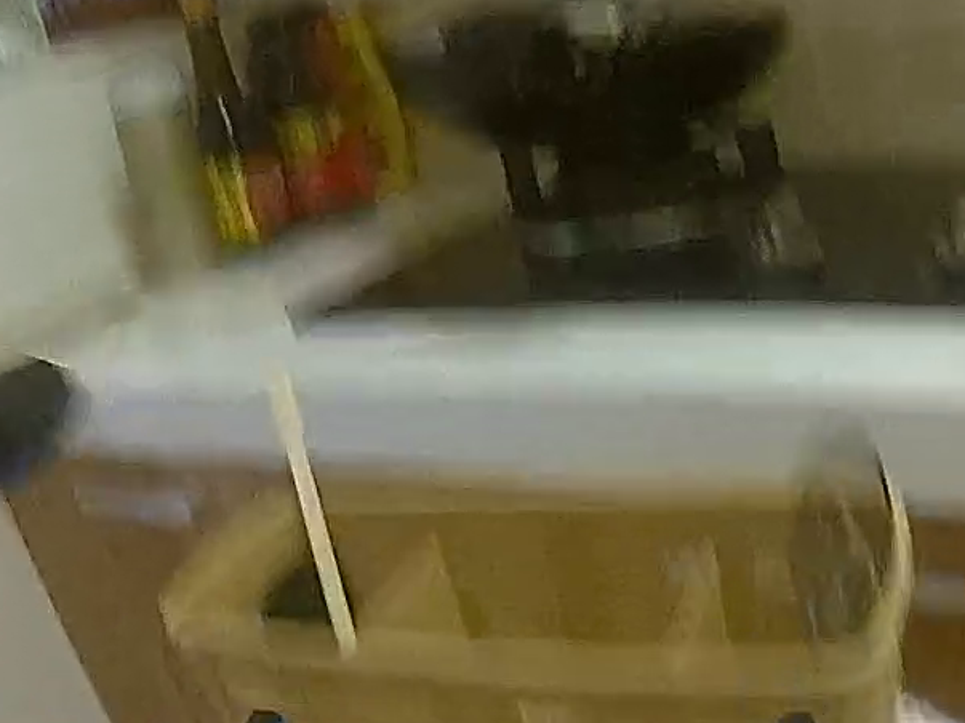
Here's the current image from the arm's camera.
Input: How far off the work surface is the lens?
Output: Roughly 26.3 centimetres.
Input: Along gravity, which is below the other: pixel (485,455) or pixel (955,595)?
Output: Pixel (955,595).
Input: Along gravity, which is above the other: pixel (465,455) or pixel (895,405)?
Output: Pixel (895,405).
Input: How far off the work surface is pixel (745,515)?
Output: Roughly 13.6 centimetres.
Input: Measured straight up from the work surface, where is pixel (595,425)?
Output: Roughly 8.7 centimetres.
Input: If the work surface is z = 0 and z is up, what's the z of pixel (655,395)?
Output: Roughly 10.1 centimetres.
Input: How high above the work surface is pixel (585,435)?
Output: Roughly 8.2 centimetres.
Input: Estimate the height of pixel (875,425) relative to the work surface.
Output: Roughly 8.9 centimetres.
